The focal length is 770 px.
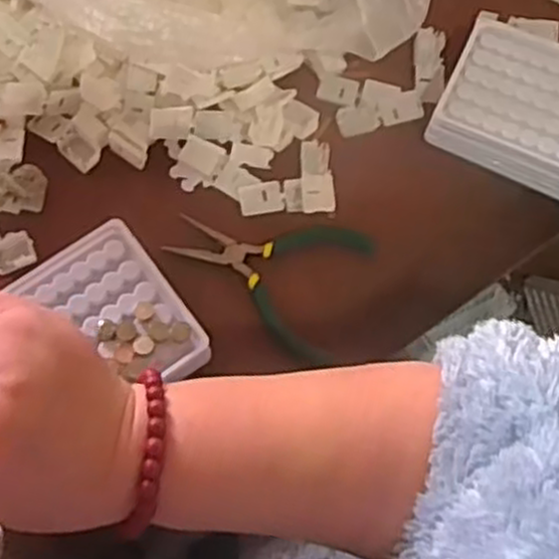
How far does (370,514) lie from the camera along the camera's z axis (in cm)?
33.3

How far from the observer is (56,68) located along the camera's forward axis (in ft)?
1.605

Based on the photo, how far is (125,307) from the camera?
1.449 ft

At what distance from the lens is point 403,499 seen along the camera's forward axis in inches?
13.16

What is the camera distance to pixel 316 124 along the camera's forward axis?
512 mm

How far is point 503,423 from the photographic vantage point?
12.75 inches

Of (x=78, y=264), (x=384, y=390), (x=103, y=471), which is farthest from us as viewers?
(x=78, y=264)

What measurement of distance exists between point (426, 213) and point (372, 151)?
0.177 ft

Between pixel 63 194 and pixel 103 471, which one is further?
pixel 63 194

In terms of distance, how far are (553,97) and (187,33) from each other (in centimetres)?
24.1

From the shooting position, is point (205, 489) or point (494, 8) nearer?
point (205, 489)

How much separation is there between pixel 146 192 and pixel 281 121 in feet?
0.327

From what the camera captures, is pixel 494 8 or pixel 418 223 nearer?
pixel 418 223

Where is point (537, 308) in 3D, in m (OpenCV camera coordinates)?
(0.335, 0.034, 1.057)

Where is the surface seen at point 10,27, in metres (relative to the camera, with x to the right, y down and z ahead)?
(-0.178, -0.167, 0.483)

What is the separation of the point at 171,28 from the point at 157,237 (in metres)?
0.130

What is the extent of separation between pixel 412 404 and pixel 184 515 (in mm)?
109

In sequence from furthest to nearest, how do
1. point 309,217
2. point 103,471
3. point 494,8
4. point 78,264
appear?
point 494,8, point 309,217, point 78,264, point 103,471

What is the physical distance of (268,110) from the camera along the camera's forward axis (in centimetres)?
49.7

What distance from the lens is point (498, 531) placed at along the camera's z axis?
29.2cm

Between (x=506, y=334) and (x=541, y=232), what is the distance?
0.578 feet

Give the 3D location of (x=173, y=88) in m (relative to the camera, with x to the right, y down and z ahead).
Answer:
(-0.069, -0.124, 0.486)

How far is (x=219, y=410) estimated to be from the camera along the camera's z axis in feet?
1.084
